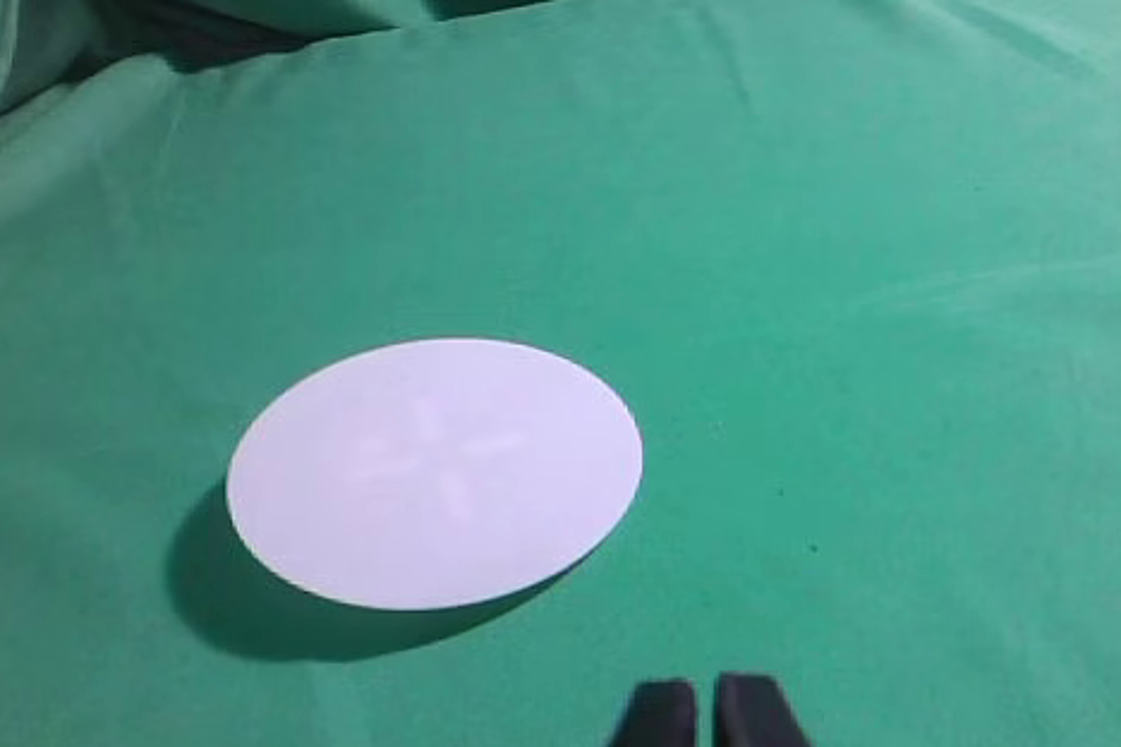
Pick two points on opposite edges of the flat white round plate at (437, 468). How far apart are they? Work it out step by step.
Physical span ~ 12.0 cm
Edge pixels: (225, 490), (643, 458)
Apparent span = sqrt((643 - 225)**2 + (490 - 458)**2) = 419 px
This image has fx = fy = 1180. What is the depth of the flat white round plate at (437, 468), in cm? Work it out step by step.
Distance from the camera = focal length * physical span / apparent span = 1180 * 12.0 / 419 = 33.8 cm
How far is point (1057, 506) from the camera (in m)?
0.314
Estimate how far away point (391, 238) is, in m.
0.478
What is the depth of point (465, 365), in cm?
38.3
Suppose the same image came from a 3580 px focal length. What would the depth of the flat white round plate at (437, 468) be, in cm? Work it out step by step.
Distance from the camera = focal length * physical span / apparent span = 3580 * 12.0 / 419 = 102.5 cm
